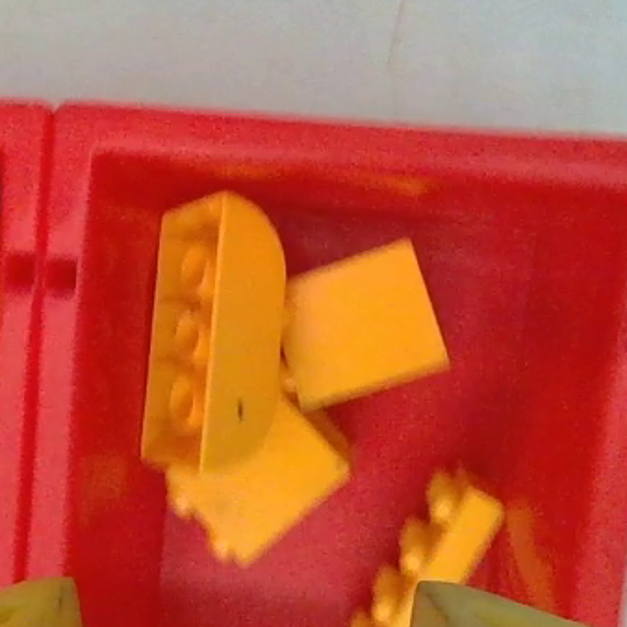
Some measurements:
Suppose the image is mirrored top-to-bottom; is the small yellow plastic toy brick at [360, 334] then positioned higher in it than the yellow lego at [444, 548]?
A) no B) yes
A
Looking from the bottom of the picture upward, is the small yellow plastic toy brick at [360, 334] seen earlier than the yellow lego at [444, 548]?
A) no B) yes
A
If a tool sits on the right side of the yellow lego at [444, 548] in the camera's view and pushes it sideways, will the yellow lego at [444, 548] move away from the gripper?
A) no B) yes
A
